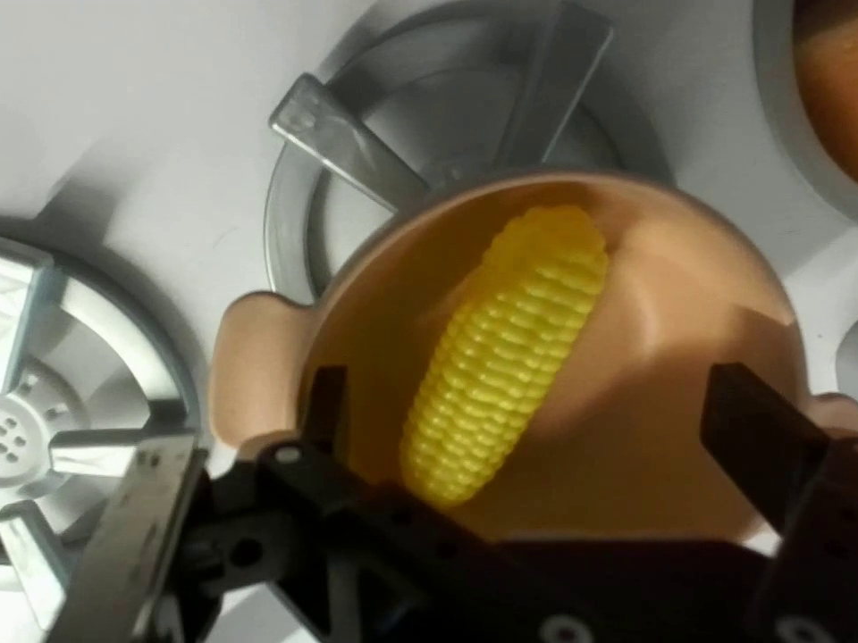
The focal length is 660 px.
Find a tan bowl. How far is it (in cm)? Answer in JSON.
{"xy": [609, 474], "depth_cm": 19.0}
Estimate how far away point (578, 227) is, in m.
0.154
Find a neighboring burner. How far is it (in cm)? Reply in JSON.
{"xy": [65, 371], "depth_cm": 21.6}
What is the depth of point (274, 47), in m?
0.191
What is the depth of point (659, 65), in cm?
19.8
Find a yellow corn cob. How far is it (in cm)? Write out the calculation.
Position in the image: (534, 284)
Edge pixels: (447, 324), (551, 380)
Size in pixels = sqrt((551 - 447)^2 + (380 - 324)^2) = 118 px
Physical size: about 3.0 cm
Depth = focal length * physical size / size in pixels = 660 * 3.0 / 118 = 16.8 cm
